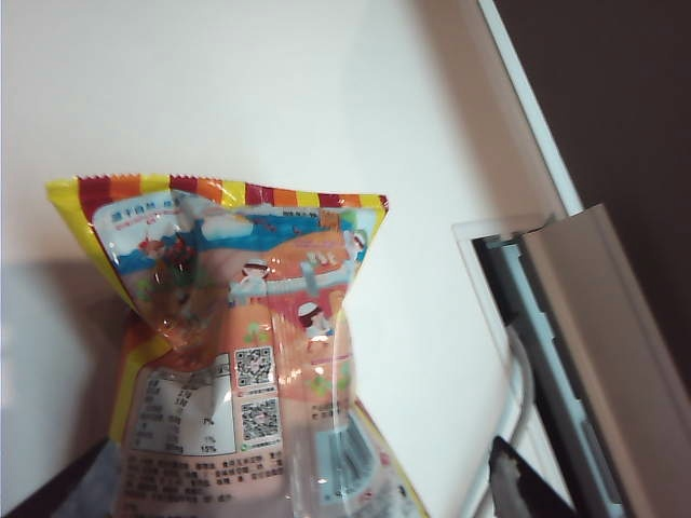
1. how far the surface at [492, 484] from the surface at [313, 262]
0.109 m
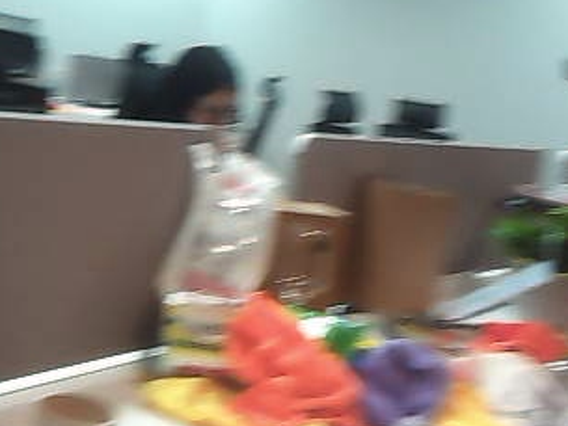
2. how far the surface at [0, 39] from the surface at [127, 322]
2.915 m
